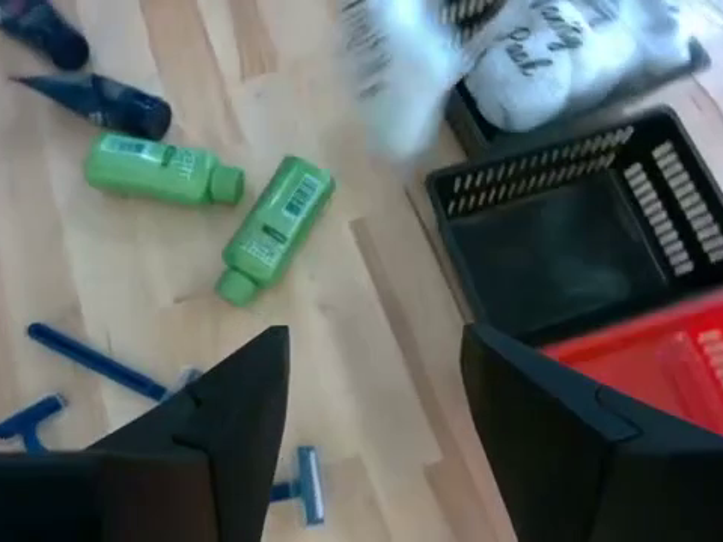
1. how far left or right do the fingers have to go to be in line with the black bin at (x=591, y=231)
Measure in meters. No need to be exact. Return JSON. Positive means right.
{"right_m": 0.15}
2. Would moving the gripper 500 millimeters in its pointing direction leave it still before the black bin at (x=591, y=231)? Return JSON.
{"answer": false}
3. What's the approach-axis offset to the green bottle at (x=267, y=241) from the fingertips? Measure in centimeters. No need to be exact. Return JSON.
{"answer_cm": 18}
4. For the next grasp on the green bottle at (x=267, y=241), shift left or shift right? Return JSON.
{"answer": "left"}
